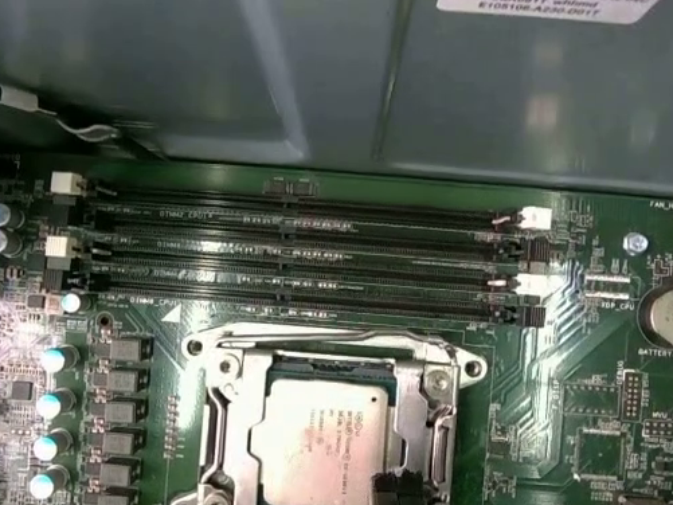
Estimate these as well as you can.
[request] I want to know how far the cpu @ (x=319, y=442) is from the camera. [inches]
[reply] 6.6 inches
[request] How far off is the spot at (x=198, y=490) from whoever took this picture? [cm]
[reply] 17.2 centimeters
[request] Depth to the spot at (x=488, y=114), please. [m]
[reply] 0.124 meters
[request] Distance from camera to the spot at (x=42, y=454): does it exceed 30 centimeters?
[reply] no
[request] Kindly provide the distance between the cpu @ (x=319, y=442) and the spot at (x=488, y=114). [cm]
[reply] 11.1 centimeters
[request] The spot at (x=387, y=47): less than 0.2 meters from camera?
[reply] yes
